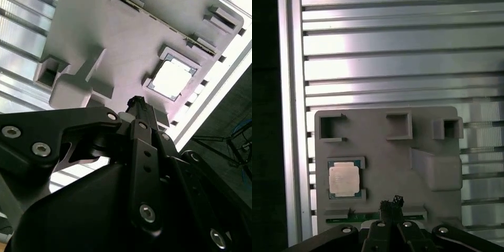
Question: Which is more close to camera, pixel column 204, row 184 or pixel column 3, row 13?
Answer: pixel column 204, row 184

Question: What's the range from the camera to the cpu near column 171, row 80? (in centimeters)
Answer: 28.5

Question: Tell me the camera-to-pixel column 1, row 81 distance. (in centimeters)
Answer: 31.8

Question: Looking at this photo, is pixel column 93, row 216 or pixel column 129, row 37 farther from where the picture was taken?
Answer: pixel column 129, row 37

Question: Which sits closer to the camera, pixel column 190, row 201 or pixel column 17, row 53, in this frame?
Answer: pixel column 190, row 201

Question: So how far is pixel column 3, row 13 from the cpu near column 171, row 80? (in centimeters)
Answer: 23.8

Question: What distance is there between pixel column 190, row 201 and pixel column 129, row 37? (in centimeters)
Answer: 24.3

